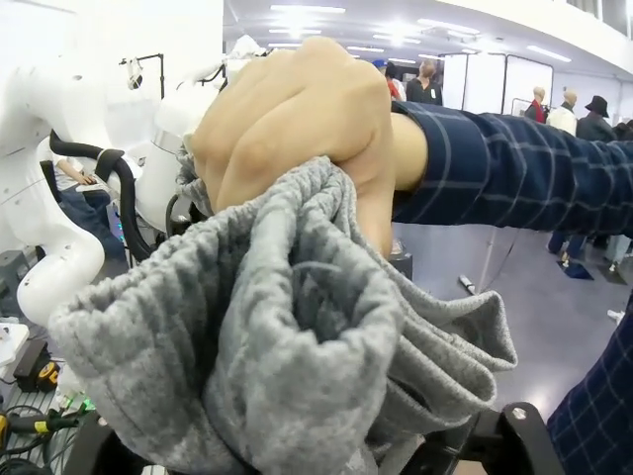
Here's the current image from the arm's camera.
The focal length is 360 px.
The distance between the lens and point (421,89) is 394 centimetres.
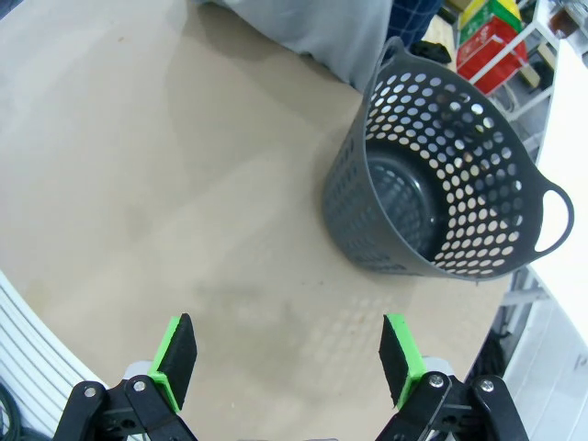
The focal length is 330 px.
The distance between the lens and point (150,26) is 48 centimetres.
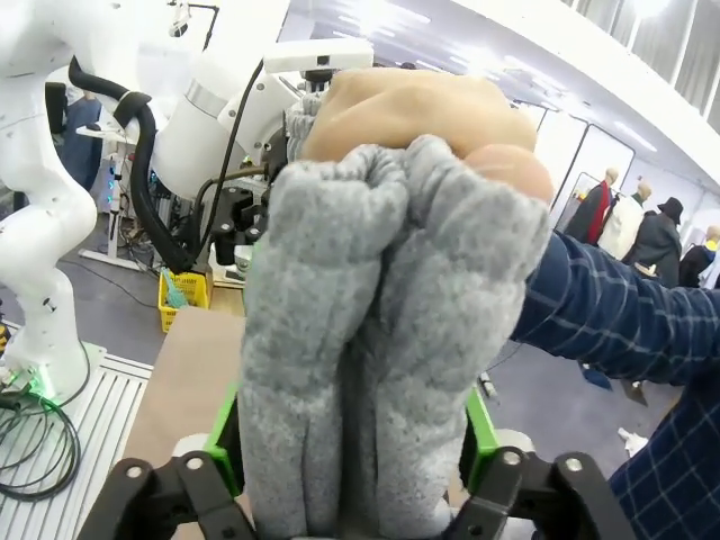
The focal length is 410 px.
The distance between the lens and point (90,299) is 197 centimetres.
